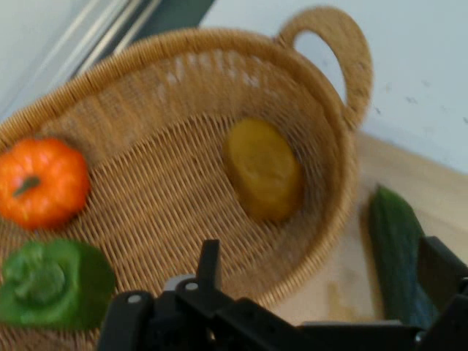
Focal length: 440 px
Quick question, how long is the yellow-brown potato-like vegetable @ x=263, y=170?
Approximately 95 millimetres
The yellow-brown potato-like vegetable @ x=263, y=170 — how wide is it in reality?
Approximately 59 millimetres
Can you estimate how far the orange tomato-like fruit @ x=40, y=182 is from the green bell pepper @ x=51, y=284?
Approximately 91 millimetres
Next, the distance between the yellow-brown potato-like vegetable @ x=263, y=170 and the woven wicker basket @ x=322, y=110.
Approximately 67 millimetres
